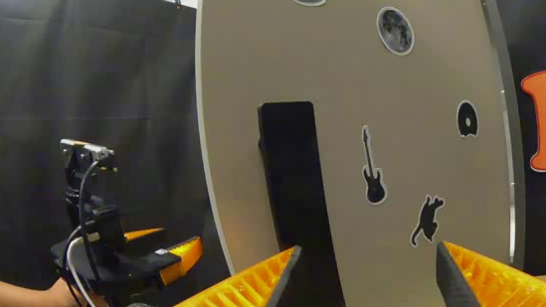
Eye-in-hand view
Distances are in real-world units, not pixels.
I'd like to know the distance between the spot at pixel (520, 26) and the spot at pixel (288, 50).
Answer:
Estimated: 74.9cm.
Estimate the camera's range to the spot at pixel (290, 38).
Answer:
18.5cm or so.
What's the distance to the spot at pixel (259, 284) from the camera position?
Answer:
12.5cm.
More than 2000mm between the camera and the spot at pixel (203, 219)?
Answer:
Nope
